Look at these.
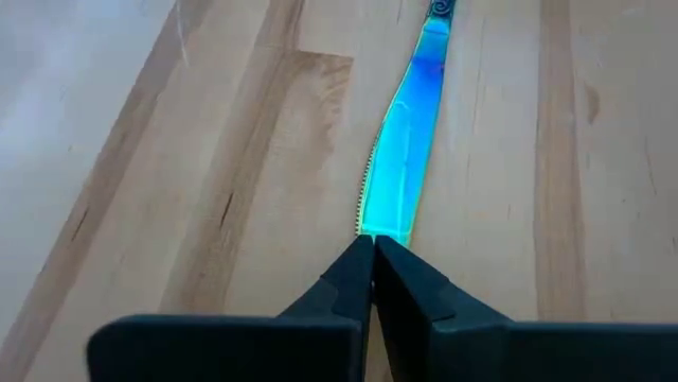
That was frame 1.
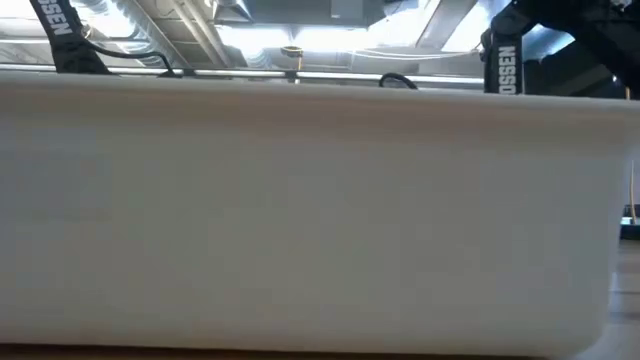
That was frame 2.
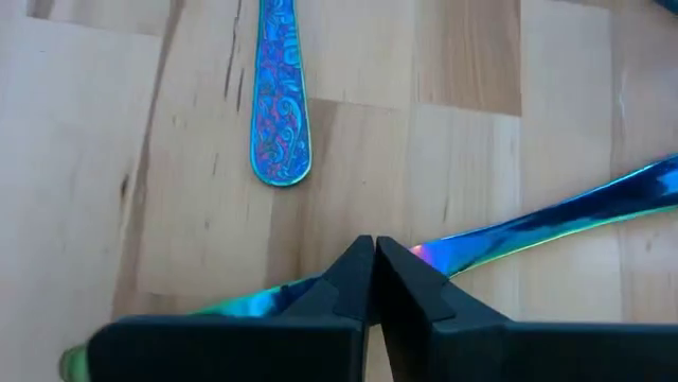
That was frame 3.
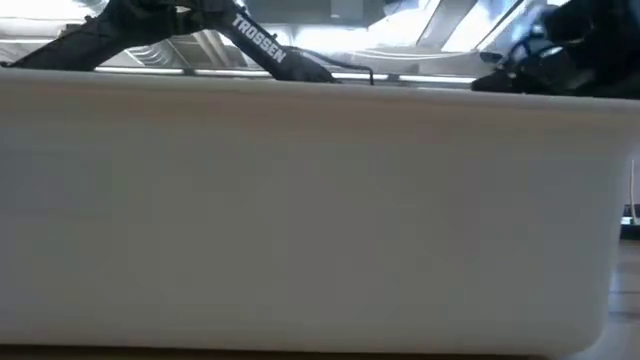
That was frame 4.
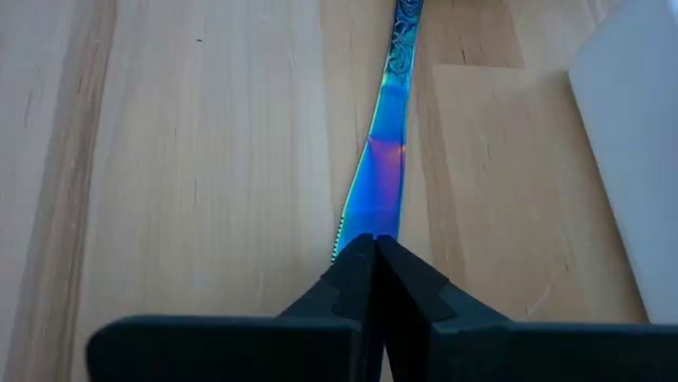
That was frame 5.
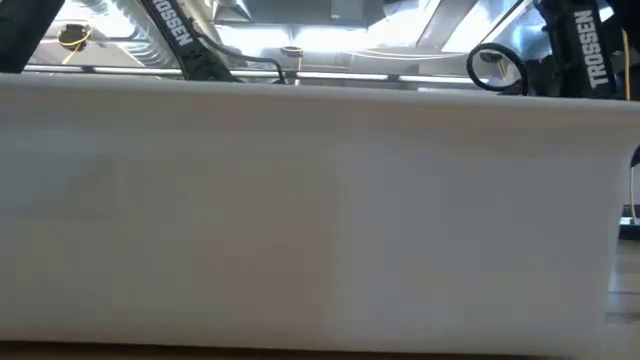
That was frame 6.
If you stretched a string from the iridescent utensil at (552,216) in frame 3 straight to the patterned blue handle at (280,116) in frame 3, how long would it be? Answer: Around 3.7 inches.
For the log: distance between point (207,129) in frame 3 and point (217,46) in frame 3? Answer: Roughly 1.1 inches in a straight line.
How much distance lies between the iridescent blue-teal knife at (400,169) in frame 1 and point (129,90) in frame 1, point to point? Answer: ~4.0 inches
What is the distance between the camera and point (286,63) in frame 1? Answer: 4.9 inches.
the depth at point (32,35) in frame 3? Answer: Point (32,35) in frame 3 sits about 4.2 inches away.
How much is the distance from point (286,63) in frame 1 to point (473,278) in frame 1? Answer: I'd say 3.8 inches.
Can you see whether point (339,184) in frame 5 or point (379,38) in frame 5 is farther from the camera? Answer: That's point (379,38) in frame 5.
